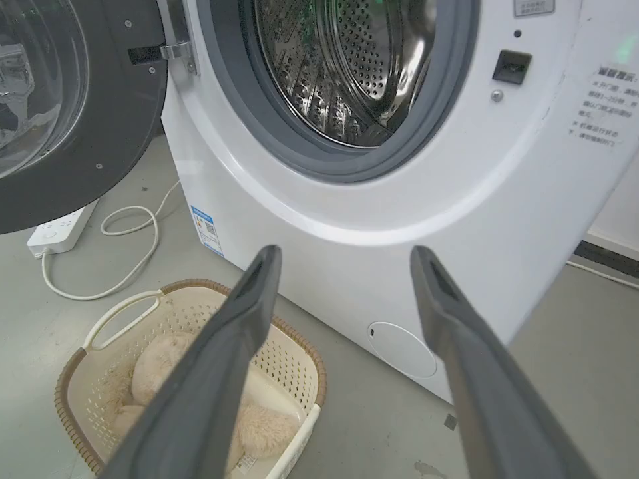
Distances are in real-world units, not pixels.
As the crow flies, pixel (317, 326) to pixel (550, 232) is 45 cm.
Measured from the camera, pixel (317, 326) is 63 cm away.
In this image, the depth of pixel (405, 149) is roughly 33 cm.
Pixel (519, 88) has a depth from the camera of 24 cm.
